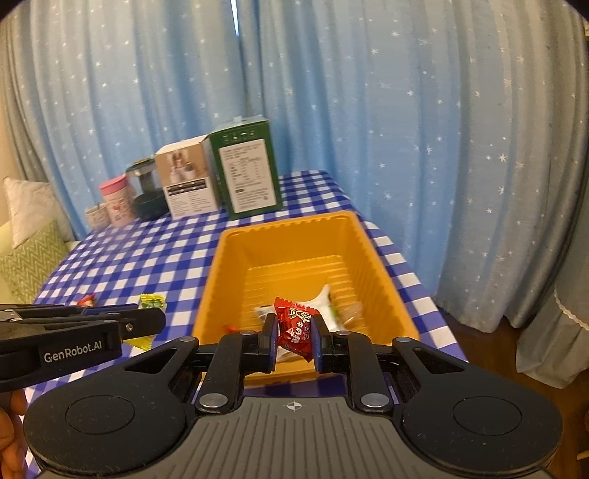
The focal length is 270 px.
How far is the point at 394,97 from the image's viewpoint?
0.681 meters

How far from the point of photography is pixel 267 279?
418mm

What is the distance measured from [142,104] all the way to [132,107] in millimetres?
54

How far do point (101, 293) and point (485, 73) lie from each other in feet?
3.738

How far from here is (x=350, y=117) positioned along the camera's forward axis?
75.0 centimetres

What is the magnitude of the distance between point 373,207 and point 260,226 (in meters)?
0.599

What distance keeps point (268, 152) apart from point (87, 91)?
37.47 inches

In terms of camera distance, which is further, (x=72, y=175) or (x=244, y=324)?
(x=72, y=175)

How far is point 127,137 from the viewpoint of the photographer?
867 mm

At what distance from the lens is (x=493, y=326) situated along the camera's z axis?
992mm

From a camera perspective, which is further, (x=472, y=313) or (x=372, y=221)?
(x=472, y=313)

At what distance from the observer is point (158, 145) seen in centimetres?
88.1

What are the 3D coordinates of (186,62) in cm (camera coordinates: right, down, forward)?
(-37.0, -66.4, 72.5)

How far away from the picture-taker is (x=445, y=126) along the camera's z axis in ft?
2.370

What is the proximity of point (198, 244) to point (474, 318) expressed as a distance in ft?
3.808

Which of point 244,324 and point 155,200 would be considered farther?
point 155,200

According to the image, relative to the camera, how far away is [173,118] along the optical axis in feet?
2.678

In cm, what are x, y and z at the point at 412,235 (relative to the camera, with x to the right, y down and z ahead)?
(43.5, -7.1, 94.5)

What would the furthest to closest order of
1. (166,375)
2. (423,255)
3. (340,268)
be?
(423,255) > (340,268) > (166,375)

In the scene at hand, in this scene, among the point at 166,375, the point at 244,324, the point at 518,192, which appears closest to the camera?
the point at 166,375

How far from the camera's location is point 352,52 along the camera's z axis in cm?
62.6

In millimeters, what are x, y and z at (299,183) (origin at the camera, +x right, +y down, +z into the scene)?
(17, -196, 741)

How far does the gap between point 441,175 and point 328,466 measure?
98.0 centimetres
